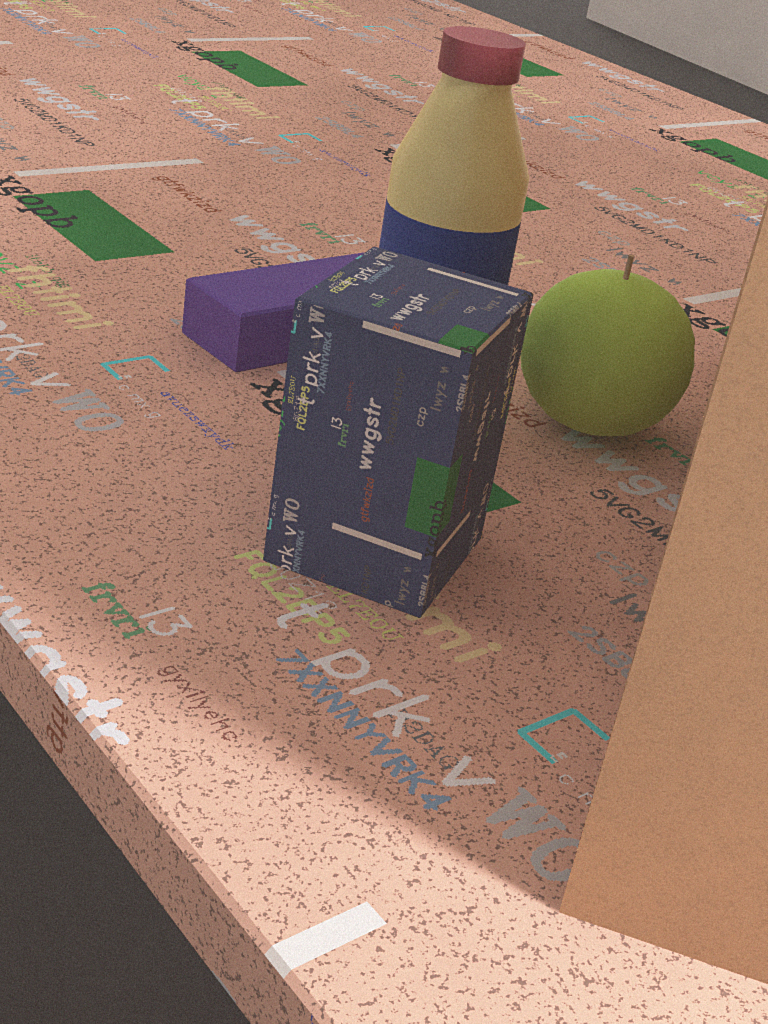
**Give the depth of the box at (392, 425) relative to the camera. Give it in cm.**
approximately 43.3 cm

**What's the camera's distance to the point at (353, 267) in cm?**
approximately 45.6 cm

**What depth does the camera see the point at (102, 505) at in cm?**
approximately 49.2 cm

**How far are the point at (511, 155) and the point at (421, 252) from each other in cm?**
approximately 4.8 cm

